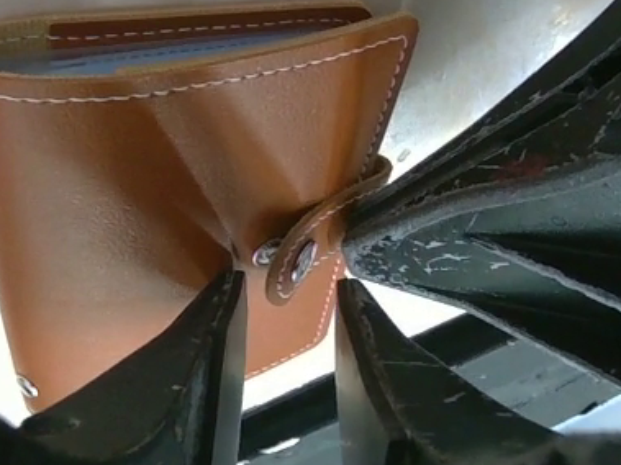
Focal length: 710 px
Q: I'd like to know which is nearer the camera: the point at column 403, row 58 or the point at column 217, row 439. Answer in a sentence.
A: Of the point at column 403, row 58 and the point at column 217, row 439, nearest the camera position is the point at column 217, row 439.
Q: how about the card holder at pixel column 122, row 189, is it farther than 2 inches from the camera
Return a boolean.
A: true
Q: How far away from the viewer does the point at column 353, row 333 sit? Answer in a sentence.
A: Measured from the camera, the point at column 353, row 333 is 4 inches away.
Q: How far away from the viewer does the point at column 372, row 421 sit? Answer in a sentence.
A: The distance from the camera to the point at column 372, row 421 is 4 inches.
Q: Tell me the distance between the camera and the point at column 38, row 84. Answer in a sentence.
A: The estimated depth of the point at column 38, row 84 from the camera is 4 inches.
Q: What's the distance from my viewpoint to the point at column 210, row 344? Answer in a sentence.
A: The point at column 210, row 344 has a depth from the camera of 4 inches.
